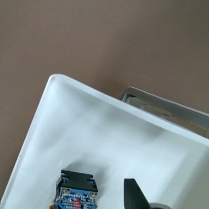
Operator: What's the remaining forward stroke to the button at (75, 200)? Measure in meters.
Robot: 0.020
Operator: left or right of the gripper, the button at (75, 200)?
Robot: right
